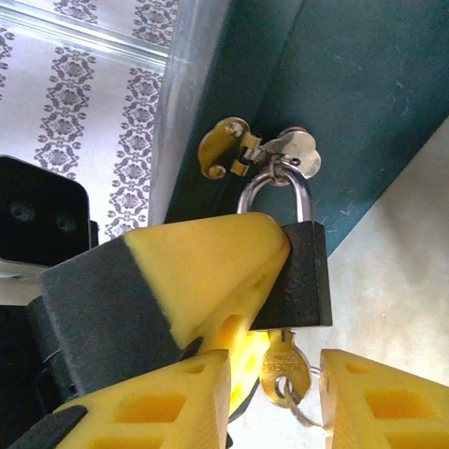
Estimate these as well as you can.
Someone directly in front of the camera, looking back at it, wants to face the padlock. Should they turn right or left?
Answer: left
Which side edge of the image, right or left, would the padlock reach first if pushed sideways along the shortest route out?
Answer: right
